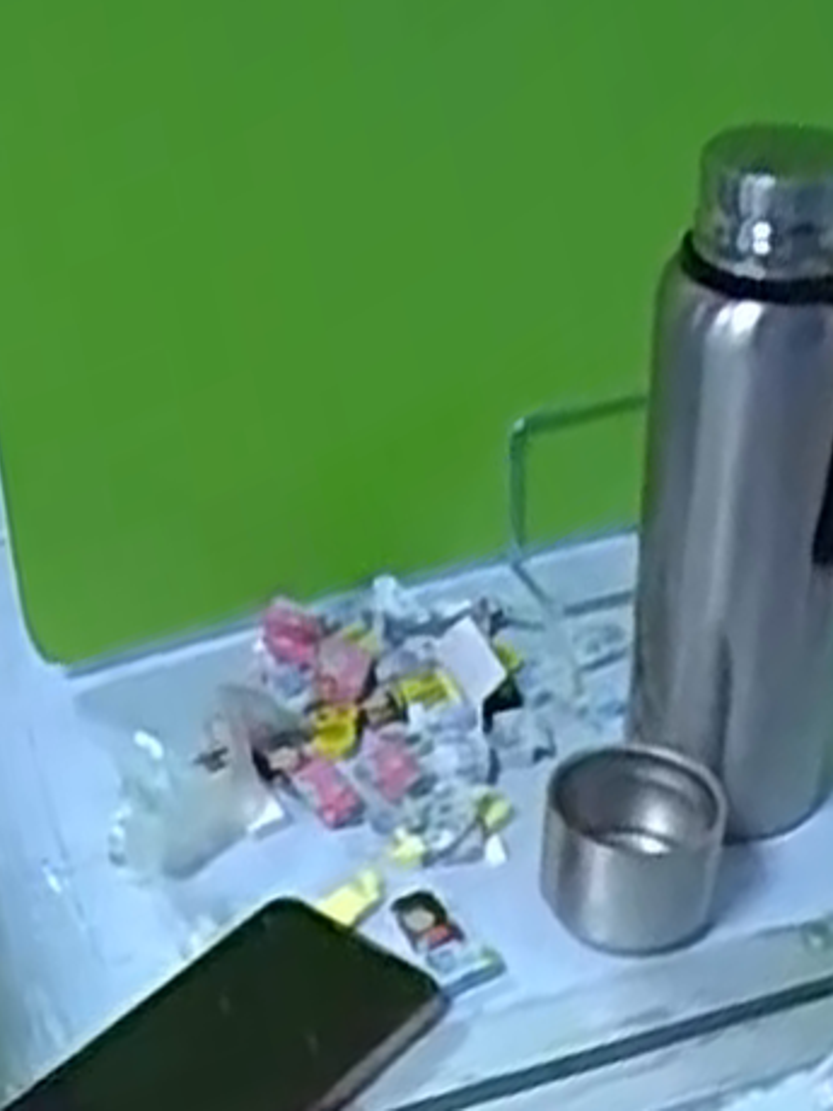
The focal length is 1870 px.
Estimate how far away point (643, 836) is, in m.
0.65
